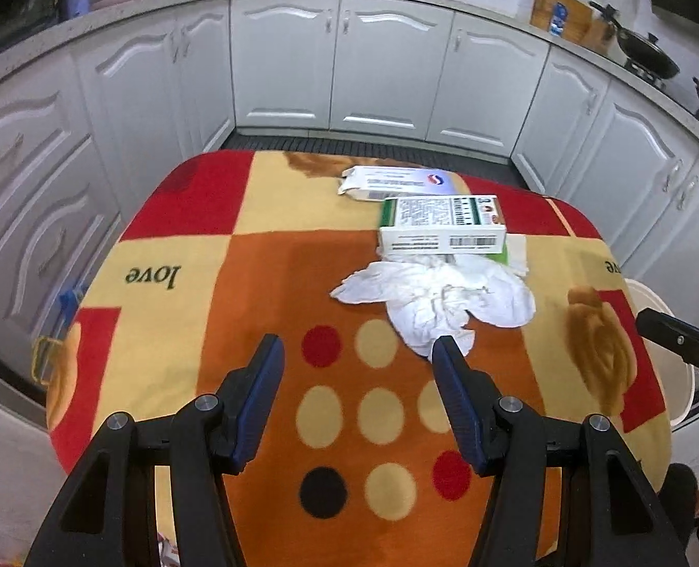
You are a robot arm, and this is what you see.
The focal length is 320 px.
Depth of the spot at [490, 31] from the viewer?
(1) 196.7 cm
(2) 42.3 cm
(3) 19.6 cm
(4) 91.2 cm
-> 4
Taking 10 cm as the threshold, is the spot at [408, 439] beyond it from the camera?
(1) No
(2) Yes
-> 2
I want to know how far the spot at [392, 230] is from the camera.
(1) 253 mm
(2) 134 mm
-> 1
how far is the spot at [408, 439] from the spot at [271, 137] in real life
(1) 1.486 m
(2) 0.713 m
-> 1
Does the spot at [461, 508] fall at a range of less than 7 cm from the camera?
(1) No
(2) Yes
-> 1
